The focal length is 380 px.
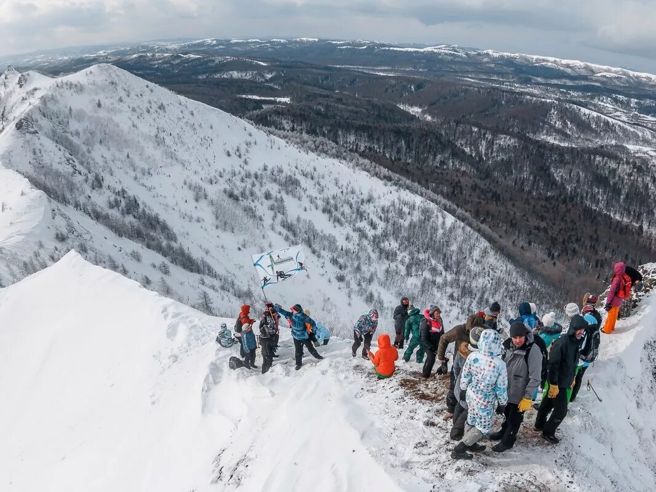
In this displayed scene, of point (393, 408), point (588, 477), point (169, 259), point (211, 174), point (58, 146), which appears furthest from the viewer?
point (211, 174)

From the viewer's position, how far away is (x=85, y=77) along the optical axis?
50.6 metres

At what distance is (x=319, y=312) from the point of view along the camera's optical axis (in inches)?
1313

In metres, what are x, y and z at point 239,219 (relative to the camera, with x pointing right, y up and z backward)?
(-9.94, 2.94, -42.53)

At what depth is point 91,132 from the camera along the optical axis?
148 ft

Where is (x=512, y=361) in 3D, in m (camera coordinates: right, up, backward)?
(2.80, -1.75, -5.66)

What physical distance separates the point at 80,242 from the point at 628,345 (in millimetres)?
29045

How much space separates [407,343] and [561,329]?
210 inches

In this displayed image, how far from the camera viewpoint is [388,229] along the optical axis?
50.4 m

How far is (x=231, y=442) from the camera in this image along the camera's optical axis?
25.8ft

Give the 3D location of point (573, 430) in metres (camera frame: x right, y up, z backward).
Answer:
(4.38, -3.30, -6.64)

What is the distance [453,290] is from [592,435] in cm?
3832

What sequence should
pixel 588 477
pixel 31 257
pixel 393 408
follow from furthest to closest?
pixel 31 257 → pixel 393 408 → pixel 588 477

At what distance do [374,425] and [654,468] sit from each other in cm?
560

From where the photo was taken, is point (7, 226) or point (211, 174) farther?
point (211, 174)

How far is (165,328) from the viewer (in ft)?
39.9

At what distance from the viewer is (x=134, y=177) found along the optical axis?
42738 mm

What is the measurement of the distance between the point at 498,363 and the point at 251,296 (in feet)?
93.4

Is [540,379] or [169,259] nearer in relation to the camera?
[540,379]

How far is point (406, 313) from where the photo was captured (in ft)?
35.9

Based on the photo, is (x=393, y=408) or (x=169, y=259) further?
(x=169, y=259)

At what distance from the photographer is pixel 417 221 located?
5465cm

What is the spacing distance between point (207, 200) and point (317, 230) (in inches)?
519
